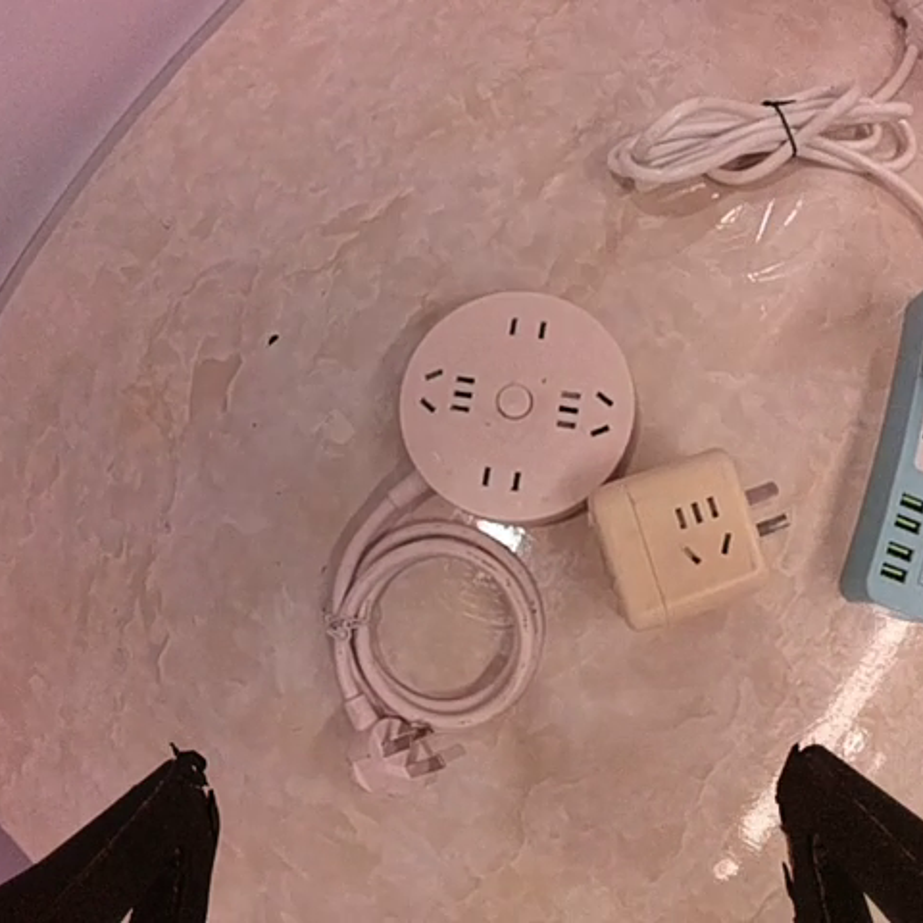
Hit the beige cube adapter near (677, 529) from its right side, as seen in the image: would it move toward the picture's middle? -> Yes.
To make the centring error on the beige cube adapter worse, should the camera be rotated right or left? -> Left.
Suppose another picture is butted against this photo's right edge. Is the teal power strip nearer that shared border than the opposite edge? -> Yes.
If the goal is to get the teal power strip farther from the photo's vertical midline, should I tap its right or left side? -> Left.
